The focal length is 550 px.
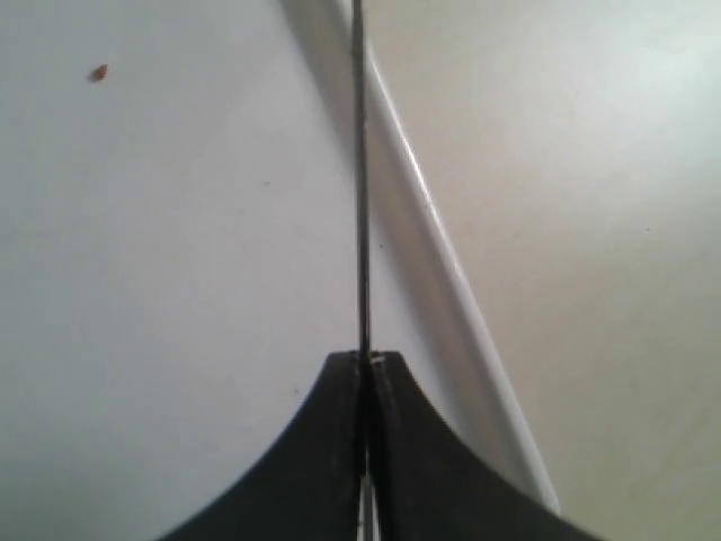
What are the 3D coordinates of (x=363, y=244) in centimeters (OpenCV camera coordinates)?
(0.1, -0.1, 18.1)

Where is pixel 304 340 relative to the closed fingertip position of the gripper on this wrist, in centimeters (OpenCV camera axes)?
(-1.8, -0.2, 5.1)

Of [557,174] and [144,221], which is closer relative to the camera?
[144,221]

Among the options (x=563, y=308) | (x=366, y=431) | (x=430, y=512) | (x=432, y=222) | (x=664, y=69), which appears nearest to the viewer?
(x=430, y=512)

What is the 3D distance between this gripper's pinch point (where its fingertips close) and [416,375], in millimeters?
67

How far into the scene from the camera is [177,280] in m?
0.159

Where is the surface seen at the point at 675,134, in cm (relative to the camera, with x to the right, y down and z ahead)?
(13.9, -4.9, 24.6)

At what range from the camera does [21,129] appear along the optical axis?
14.9cm

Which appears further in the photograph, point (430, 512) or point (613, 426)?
point (613, 426)

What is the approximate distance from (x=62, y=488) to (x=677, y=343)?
22.6 cm

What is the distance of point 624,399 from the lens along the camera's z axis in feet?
0.710

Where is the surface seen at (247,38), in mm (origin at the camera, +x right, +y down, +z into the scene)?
(-35, -65, 176)

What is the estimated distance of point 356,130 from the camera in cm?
18.6

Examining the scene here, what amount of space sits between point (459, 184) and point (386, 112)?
37 mm

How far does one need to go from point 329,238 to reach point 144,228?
5.5 centimetres

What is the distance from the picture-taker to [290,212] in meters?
0.174

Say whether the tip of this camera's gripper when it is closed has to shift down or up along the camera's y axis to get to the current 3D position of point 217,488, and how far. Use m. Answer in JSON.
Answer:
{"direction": "down", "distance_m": 0.036}

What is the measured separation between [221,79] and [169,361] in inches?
3.36

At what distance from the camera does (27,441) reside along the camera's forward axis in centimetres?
14.1

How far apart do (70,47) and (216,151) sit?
0.047 metres

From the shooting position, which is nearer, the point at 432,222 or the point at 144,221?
the point at 144,221

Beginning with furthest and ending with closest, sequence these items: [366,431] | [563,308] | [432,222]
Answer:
[563,308] → [432,222] → [366,431]

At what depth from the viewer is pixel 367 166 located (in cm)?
18.6

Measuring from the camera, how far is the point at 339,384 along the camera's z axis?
0.326ft

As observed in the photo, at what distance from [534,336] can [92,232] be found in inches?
5.94

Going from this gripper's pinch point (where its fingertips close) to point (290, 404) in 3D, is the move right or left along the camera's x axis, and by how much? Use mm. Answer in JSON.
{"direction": "left", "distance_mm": 22}

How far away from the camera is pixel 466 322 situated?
0.629 ft
